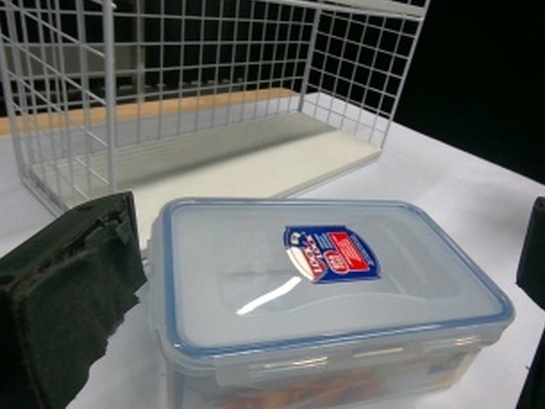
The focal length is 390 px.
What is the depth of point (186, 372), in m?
0.161
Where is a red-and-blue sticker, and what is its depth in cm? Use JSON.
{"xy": [331, 254], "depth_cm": 23.1}
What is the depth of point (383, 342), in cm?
18.9
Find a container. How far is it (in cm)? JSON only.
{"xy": [327, 308], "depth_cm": 19.4}
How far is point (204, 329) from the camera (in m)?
0.171
